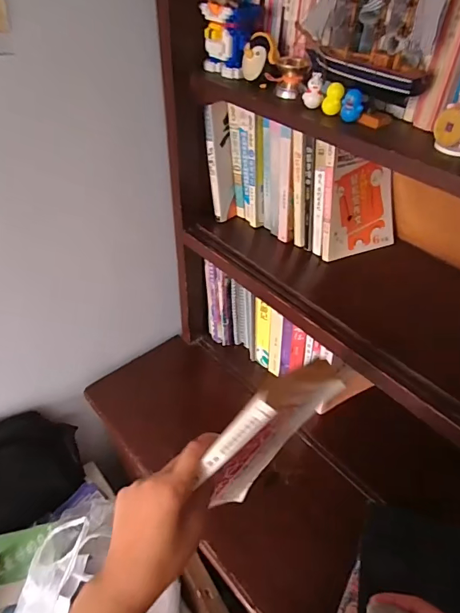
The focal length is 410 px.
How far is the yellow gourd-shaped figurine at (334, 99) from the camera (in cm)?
48.7
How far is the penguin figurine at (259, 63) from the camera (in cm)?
54.6
